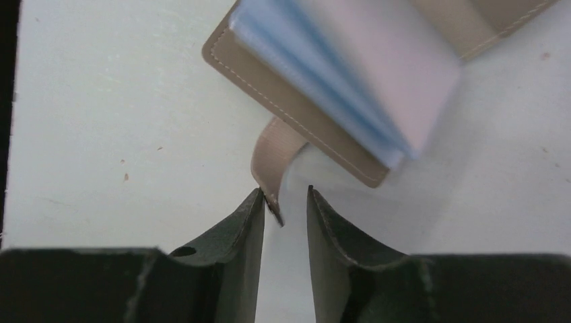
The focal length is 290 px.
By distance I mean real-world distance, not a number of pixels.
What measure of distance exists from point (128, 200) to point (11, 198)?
59 mm

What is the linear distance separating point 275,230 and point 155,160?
78 mm

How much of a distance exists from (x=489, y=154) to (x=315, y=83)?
5.11 inches

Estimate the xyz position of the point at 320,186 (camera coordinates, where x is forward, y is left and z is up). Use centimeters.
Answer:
(16.9, -1.9, -1.4)

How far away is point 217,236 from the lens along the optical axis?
8.5 cm

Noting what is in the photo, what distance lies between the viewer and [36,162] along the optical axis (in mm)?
147

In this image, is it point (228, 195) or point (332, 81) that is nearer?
point (332, 81)

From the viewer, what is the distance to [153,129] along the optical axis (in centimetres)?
14.8

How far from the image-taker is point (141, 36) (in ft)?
0.436

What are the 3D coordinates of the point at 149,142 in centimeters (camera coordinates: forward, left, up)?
(15.0, 7.2, 1.0)

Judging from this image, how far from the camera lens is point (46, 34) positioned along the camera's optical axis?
0.129 meters

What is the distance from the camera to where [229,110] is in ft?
0.488

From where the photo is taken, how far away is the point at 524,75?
0.521ft

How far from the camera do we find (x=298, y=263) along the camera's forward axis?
0.186 metres

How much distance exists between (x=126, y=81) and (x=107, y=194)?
6.3 centimetres

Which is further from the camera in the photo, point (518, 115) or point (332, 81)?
point (518, 115)

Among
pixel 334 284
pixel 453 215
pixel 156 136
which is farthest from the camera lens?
pixel 453 215
